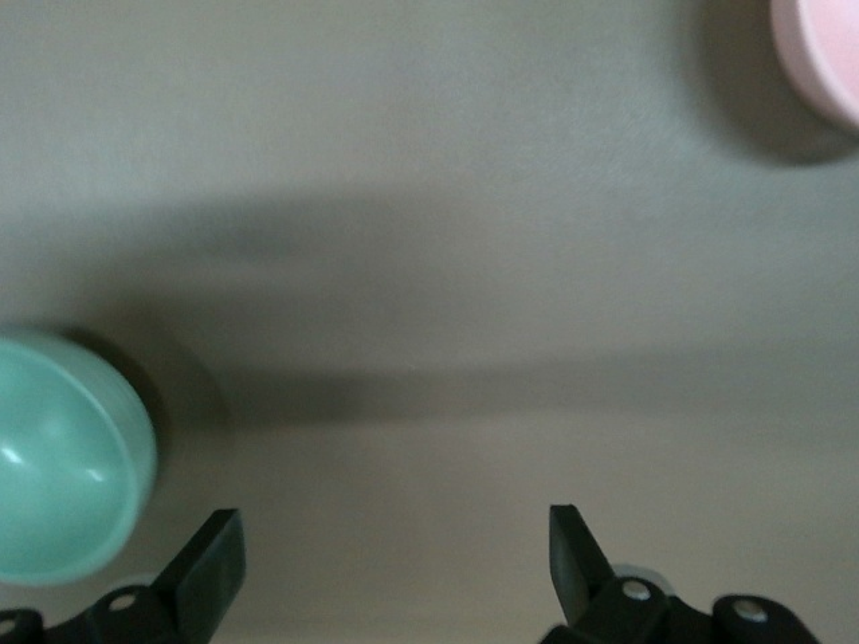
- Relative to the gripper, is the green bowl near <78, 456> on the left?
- yes
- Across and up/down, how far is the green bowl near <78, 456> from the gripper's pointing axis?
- 18.4 cm left, then 2.8 cm down
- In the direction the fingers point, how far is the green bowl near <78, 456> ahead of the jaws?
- about 12.0 cm
